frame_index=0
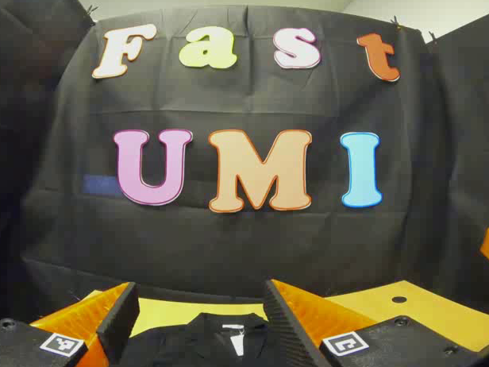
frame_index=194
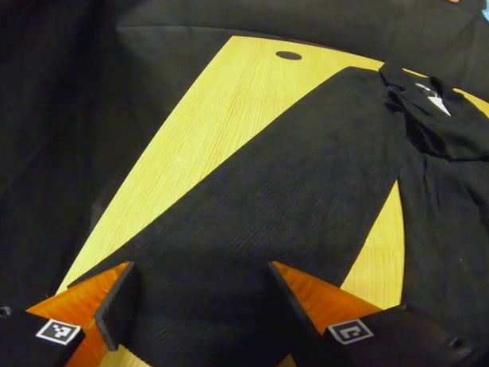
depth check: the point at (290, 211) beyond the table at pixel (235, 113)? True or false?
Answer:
false
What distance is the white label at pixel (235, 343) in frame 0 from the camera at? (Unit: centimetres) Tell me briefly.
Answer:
About 44.0 cm.
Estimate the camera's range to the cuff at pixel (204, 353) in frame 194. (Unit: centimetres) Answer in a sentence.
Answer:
The depth is 10.0 cm.
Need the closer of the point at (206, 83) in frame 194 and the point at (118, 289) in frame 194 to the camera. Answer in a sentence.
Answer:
The point at (118, 289) in frame 194 is closest.
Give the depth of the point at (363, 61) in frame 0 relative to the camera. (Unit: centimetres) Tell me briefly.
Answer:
80.8 cm or so.
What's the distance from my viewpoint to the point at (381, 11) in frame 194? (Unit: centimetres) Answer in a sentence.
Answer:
It's about 48.0 cm away.
